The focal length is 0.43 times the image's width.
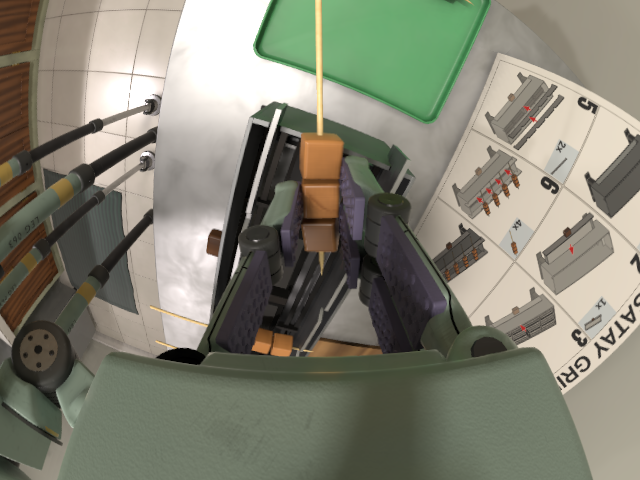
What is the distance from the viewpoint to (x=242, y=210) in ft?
0.840

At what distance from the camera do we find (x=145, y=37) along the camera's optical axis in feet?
2.503

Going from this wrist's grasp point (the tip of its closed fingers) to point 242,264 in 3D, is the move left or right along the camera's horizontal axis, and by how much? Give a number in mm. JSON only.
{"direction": "left", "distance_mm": 27}

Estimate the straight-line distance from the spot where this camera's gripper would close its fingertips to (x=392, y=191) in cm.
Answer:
5.9

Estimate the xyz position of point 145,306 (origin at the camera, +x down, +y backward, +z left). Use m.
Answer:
(0.485, -1.678, 1.274)

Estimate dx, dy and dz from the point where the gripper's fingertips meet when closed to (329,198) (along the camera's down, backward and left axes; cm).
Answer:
(-0.8, -0.6, -0.4)

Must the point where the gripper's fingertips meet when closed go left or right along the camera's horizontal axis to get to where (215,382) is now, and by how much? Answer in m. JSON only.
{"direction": "left", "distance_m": 0.016}

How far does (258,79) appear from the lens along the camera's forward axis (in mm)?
263

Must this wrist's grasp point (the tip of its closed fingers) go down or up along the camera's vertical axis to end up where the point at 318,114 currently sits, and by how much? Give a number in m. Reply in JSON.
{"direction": "up", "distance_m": 0.046}

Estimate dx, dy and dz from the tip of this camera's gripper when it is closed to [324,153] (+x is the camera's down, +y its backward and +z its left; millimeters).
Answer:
(-27, 7, -1)

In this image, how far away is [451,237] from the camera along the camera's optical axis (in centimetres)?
32.2

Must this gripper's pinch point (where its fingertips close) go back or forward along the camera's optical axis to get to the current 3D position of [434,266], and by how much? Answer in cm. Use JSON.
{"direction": "back", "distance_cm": 6.7}

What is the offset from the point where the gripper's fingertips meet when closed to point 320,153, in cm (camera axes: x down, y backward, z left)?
(-2.7, 0.7, 0.0)

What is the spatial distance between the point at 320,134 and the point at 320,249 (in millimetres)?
63

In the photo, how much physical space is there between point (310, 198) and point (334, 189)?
0.013m

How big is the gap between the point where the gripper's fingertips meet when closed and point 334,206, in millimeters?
12

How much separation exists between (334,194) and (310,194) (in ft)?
0.039

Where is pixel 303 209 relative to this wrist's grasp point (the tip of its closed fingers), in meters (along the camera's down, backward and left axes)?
(-0.003, -0.011, 0.009)

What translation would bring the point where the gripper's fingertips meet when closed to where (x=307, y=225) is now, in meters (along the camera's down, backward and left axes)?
(0.005, -0.017, 0.007)

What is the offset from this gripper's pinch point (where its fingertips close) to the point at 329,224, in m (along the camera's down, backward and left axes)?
(0.005, -0.014, -0.004)
